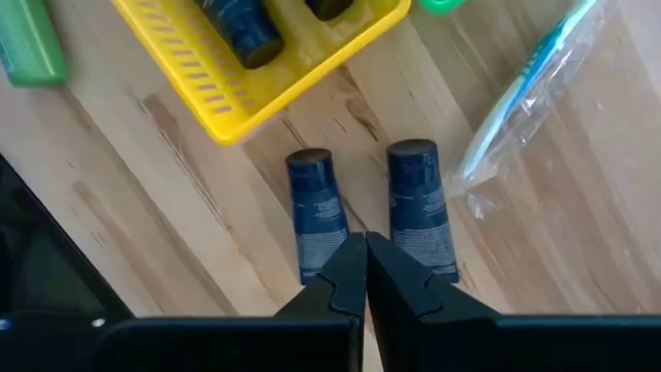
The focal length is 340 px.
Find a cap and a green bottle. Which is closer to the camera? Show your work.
Cap: at (411, 153), depth ≈ 18.5 cm
Green bottle: at (31, 50), depth ≈ 21.0 cm
Comparison: 18.5 < 21.0
Answer: cap
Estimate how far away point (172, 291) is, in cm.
28.1
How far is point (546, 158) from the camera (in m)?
0.198
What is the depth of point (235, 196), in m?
0.242
